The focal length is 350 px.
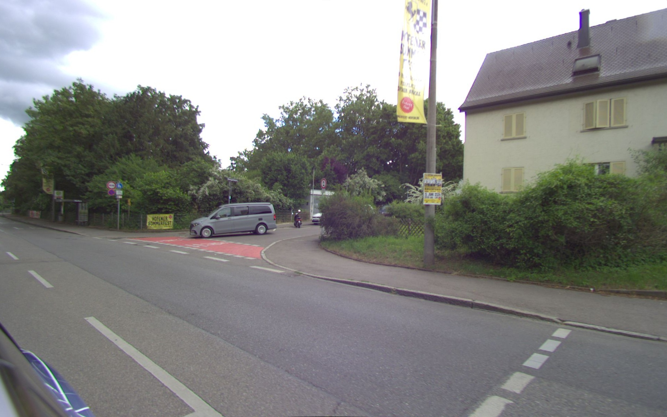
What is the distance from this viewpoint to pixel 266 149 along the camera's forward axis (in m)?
67.8

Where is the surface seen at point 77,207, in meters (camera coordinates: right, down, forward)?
(-24.98, 0.03, 34.50)

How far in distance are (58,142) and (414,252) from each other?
120 ft

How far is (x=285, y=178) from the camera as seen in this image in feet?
102

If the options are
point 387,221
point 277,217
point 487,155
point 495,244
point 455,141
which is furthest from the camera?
point 455,141

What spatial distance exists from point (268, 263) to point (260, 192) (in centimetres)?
1618

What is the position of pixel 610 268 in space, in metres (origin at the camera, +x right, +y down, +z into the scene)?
(6.10, 1.29, 7.50)

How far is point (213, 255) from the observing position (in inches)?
551

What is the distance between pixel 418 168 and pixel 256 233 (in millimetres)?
32708

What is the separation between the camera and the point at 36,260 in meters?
11.8

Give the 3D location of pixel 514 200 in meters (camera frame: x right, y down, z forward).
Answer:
(4.86, -0.18, 9.04)

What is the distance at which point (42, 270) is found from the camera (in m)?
9.72

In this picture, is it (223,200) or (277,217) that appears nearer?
(277,217)

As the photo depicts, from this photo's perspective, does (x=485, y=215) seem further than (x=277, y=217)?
No

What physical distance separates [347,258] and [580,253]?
21.7 ft

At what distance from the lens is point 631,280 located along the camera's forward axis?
6.83 metres

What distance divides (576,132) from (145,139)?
111 ft

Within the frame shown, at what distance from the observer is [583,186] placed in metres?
7.68

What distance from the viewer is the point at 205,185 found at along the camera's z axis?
26.3 metres

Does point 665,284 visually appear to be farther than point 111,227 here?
No

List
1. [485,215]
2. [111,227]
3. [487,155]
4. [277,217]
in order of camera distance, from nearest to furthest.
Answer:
[485,215] < [487,155] < [277,217] < [111,227]

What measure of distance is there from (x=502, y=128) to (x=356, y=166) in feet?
115

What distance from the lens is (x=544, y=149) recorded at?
1791 cm
